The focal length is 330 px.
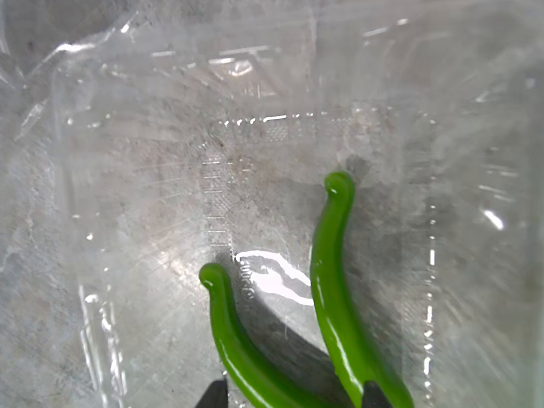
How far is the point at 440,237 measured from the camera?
0.131 metres

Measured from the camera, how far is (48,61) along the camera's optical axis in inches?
6.59

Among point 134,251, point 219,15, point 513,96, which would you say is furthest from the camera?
point 134,251

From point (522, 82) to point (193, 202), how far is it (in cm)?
14.3

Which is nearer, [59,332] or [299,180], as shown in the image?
[299,180]

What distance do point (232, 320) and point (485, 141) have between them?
0.125 metres

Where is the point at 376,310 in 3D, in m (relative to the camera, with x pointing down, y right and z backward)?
(0.044, 0.047, -0.143)

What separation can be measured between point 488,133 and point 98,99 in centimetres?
17.0

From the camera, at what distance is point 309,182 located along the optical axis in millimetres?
142

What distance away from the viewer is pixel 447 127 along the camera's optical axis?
0.408 feet

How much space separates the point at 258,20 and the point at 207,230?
0.287 ft

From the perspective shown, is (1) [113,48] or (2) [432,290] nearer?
(2) [432,290]

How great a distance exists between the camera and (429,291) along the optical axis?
0.135 m

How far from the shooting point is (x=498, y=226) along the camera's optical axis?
0.124 m

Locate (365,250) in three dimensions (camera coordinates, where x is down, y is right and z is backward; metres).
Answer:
(0.019, 0.041, -0.140)

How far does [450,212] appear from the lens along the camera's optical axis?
129 mm

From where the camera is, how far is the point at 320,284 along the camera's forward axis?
0.127 metres

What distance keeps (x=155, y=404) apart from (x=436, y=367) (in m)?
0.145

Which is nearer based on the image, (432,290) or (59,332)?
(432,290)

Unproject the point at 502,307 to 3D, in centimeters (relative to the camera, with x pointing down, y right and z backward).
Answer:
(4.0, 9.6, -12.8)

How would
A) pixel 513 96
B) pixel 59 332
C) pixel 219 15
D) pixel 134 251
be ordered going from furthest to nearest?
pixel 59 332
pixel 134 251
pixel 219 15
pixel 513 96

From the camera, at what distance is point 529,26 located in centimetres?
11.2

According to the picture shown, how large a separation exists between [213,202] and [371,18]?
9.8cm
